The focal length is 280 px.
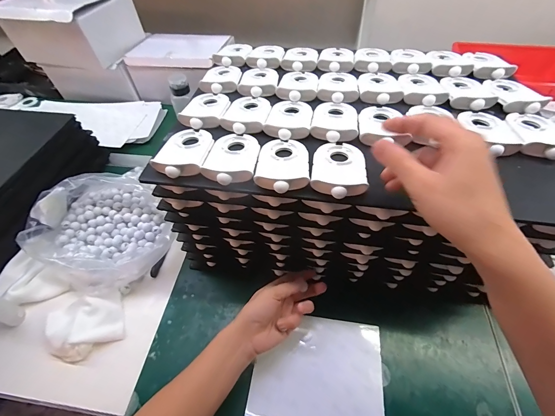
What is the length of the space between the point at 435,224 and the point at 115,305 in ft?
1.470

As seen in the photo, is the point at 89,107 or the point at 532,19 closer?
the point at 89,107

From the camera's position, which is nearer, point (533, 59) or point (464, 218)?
point (464, 218)

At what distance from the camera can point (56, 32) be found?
65.6 cm

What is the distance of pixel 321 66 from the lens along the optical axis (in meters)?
0.461

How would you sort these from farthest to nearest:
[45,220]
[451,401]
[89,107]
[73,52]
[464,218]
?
[89,107] → [73,52] → [45,220] → [451,401] → [464,218]

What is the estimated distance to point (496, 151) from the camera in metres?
0.313

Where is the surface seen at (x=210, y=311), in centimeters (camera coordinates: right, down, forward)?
(-11.1, 17.1, 46.1)

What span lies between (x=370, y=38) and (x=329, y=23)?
1.718 ft

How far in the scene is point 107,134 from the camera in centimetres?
70.7

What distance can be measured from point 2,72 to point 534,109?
59.45 inches

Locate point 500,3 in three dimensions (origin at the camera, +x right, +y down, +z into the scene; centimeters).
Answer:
(80.4, -73.9, 100.8)

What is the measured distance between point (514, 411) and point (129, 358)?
1.670 ft

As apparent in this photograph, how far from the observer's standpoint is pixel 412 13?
108.9cm

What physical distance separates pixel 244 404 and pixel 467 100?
1.629ft

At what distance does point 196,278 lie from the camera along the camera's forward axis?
1.608ft

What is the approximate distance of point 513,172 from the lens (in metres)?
0.312

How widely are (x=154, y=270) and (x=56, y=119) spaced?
375 millimetres

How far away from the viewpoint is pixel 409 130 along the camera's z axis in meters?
0.250

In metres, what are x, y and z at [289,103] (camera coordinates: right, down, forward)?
(0.017, -0.149, 0.397)

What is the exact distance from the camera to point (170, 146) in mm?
341

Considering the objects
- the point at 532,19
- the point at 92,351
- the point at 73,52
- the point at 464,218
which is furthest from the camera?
the point at 532,19

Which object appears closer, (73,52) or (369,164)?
(369,164)
